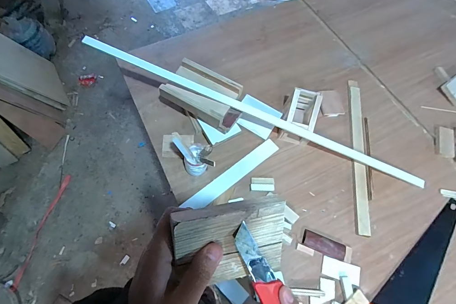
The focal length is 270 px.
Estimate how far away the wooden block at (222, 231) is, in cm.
25.3
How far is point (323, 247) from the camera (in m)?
0.652
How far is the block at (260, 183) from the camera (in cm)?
73.7
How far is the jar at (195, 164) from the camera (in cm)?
72.3
